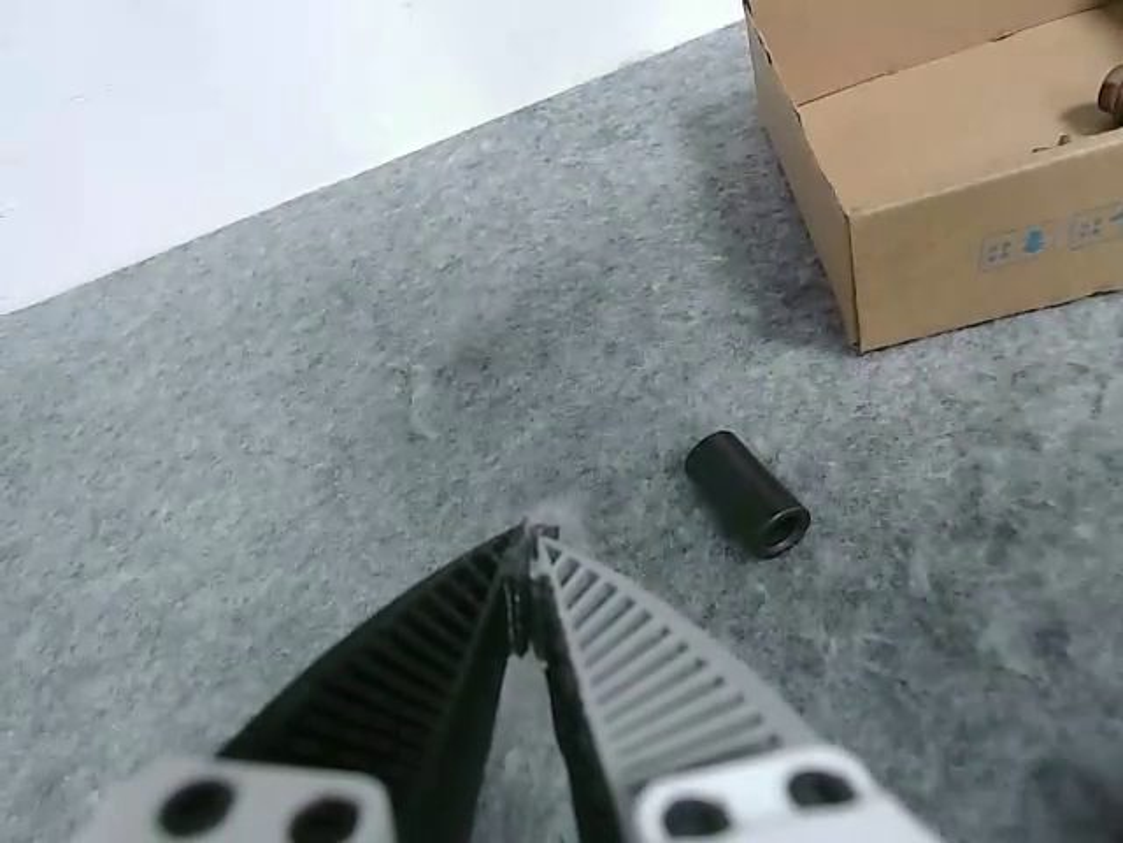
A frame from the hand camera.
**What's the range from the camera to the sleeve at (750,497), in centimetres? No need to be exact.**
about 20 centimetres

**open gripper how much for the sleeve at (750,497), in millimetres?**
about 19 millimetres

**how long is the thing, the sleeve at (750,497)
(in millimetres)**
about 37 millimetres

